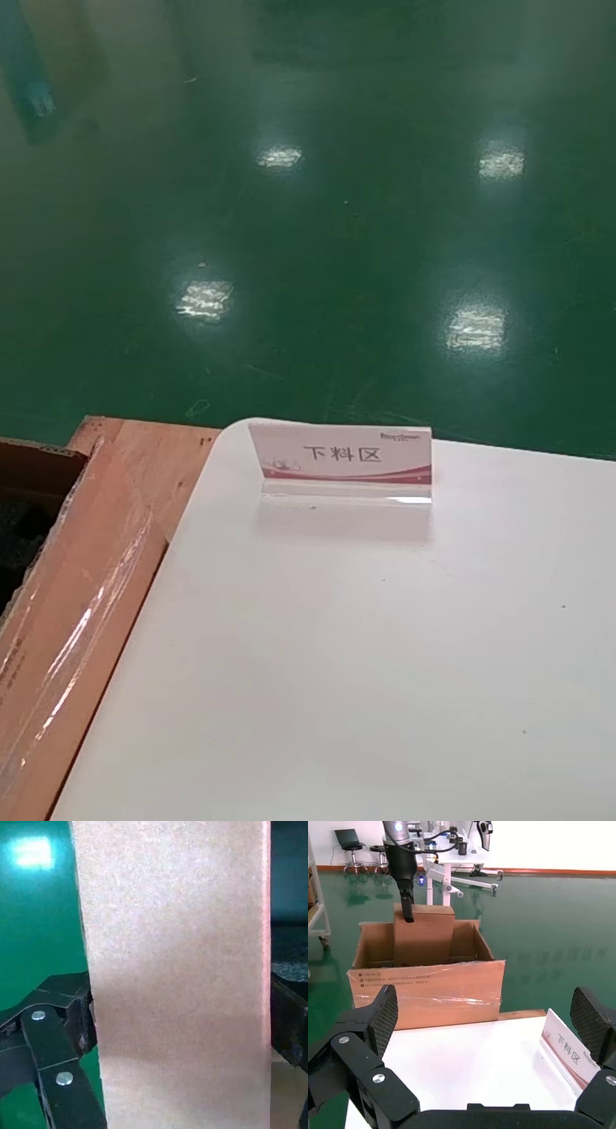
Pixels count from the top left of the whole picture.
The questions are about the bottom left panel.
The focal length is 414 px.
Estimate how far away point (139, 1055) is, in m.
0.139
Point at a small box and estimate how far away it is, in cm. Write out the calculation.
Pixel: (173, 886)
Opposite edges: (83, 929), (269, 928)
Size in pixels = √((269 - 83)² + (929 - 928)²) = 186 px
Actual size ≈ 5.7 cm
Depth = focal length × actual size / size in pixels = 414 × 5.7 / 186 = 12.7 cm
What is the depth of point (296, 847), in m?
0.397
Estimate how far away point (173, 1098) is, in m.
0.141
